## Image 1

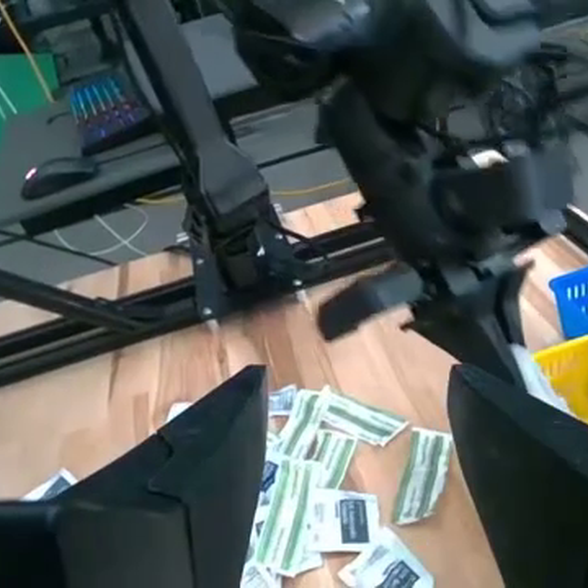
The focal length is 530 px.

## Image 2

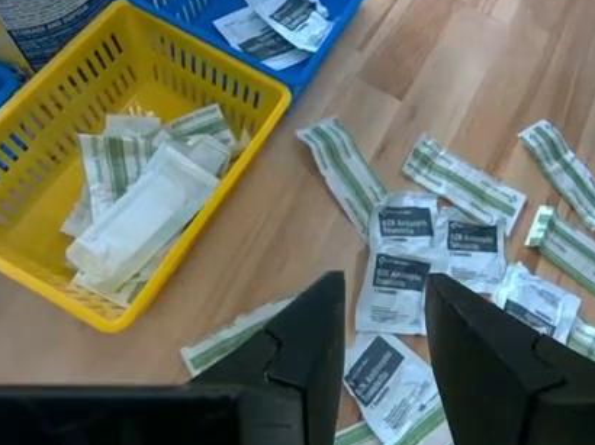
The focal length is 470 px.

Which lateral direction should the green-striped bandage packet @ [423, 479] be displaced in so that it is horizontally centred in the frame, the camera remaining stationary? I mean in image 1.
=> left
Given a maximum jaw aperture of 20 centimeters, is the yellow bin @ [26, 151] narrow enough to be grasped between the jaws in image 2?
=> Yep
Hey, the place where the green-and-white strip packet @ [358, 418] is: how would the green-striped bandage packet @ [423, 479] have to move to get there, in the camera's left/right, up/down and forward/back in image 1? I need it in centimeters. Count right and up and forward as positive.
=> -4.6, +3.3, +5.8
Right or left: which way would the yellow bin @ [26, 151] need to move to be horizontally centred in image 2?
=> right
